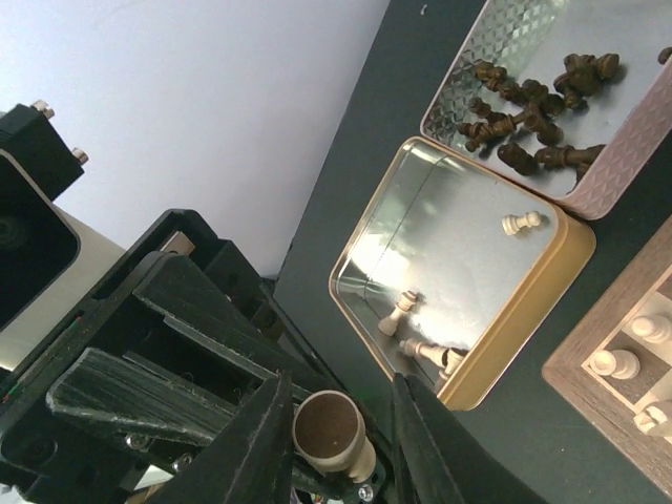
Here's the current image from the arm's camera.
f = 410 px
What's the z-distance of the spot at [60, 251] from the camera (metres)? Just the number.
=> 0.114
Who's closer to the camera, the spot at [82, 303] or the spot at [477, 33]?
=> spot at [82, 303]
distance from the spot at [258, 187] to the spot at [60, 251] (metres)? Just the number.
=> 0.558
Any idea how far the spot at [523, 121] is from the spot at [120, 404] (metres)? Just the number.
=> 0.347
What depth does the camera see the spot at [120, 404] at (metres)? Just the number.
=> 0.105
